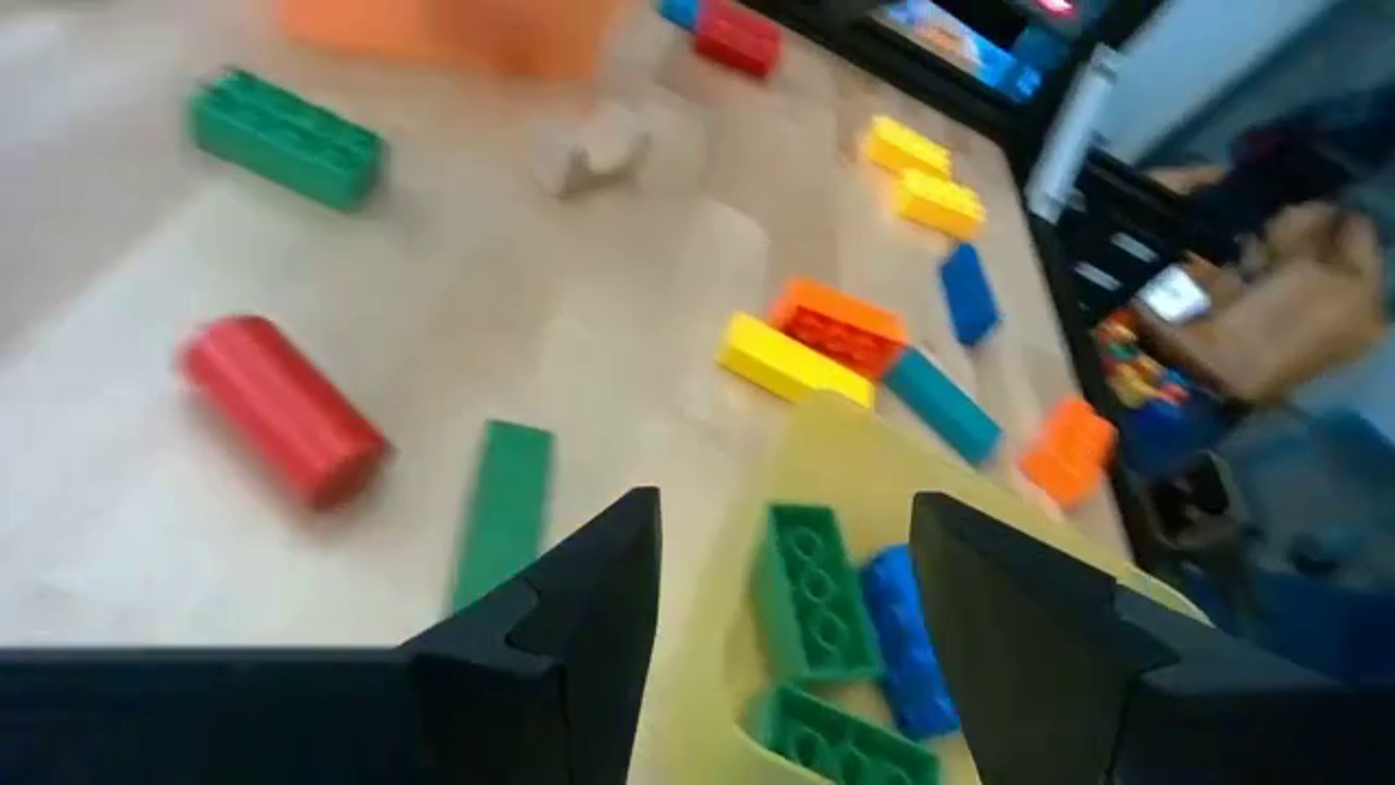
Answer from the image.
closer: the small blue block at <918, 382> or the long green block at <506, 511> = the long green block
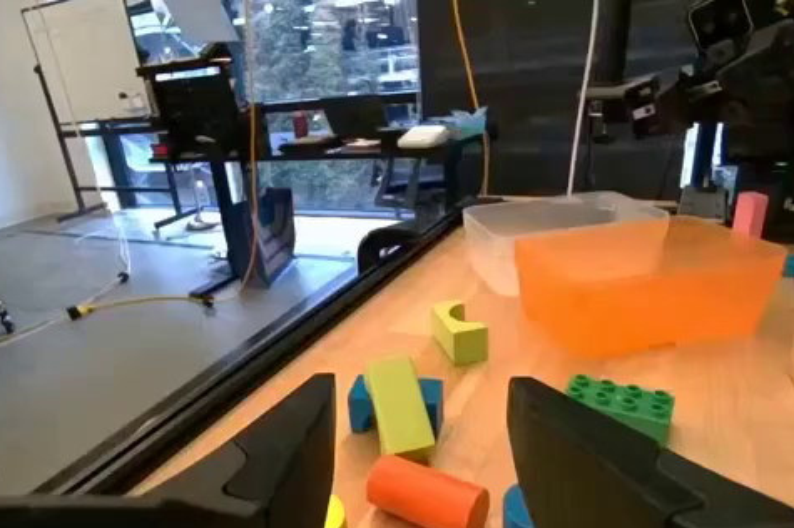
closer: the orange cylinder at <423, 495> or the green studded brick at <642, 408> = the orange cylinder
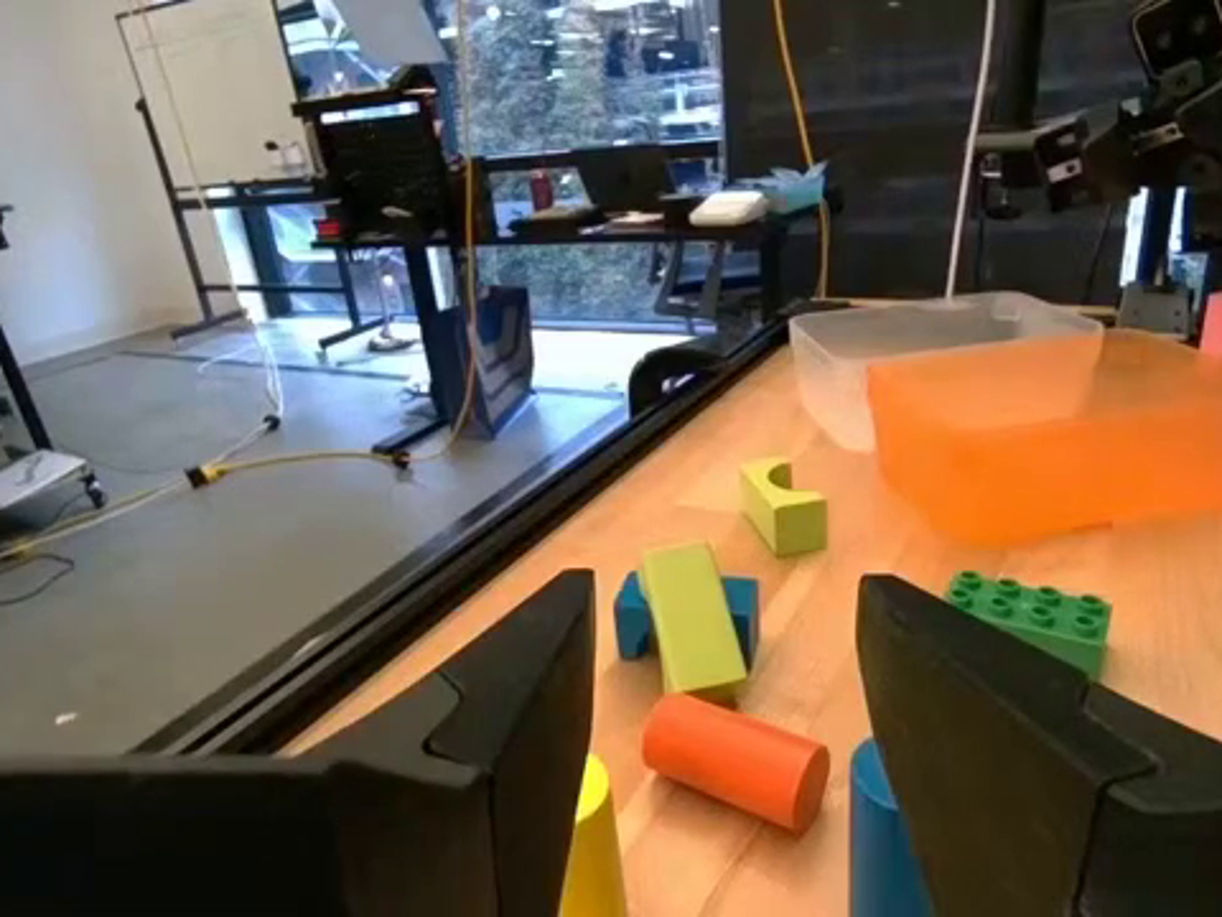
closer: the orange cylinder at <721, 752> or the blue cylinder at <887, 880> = the blue cylinder
